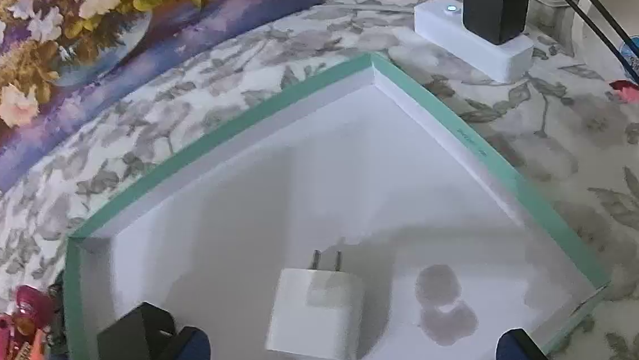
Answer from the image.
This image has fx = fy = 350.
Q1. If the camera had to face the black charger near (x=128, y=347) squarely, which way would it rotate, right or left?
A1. Left.

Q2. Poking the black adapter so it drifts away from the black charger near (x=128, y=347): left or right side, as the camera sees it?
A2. Left.

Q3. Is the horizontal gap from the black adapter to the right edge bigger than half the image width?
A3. No.

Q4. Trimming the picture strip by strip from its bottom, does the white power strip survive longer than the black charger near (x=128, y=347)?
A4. Yes.

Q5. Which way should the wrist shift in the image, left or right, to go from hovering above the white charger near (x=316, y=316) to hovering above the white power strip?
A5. Right.

